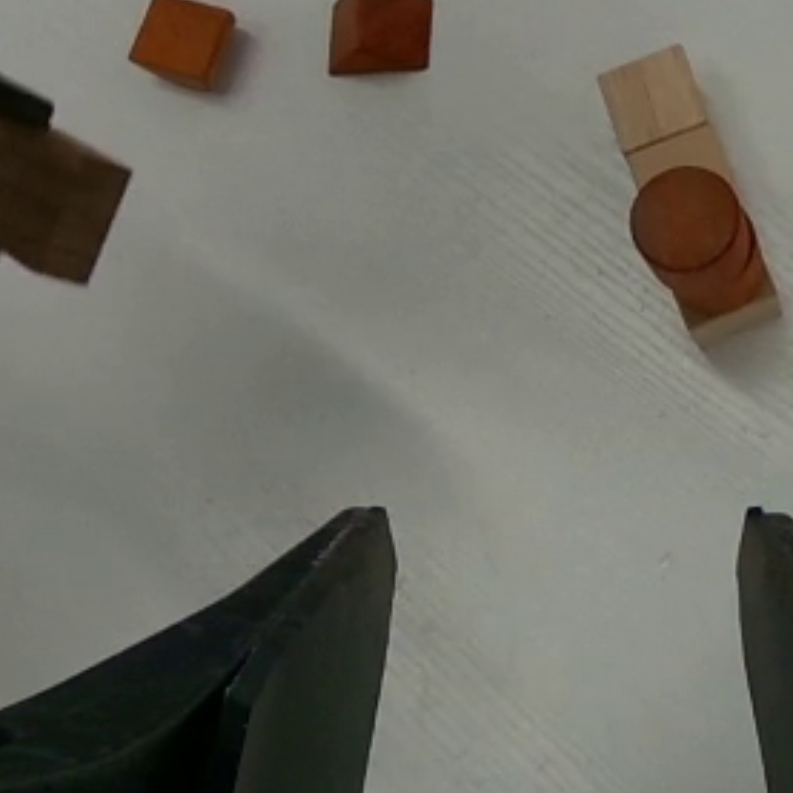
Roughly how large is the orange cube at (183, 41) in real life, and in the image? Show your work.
Actual span ≈ 3.7 cm
Edge pixels: (141, 27), (231, 57)
Span in pixels = sqrt((231 - 141)^2 + (57 - 27)^2) = 95 px
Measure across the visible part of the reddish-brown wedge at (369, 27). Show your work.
Actual span ≈ 3.6 cm
Edge pixels: (333, 27), (430, 27)
Span in pixels = 430 - 333 = 97 px
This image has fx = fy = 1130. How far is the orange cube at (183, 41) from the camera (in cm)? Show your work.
Distance = focal length * actual span / span in pixels = 1130 * 3.7 / 95 = 44.0 cm
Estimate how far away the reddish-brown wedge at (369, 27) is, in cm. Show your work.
Distance = focal length * actual span / span in pixels = 1130 * 3.6 / 97 = 41.9 cm
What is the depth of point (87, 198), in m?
0.251
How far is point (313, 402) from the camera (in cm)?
40.7
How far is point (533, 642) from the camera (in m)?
0.373
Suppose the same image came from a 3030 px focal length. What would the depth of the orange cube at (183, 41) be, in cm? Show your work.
Distance = focal length * actual span / span in pixels = 3030 * 3.7 / 95 = 118.0 cm
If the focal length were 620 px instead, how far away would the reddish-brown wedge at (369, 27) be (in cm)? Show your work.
Distance = focal length * actual span / span in pixels = 620 * 3.6 / 97 = 23.0 cm
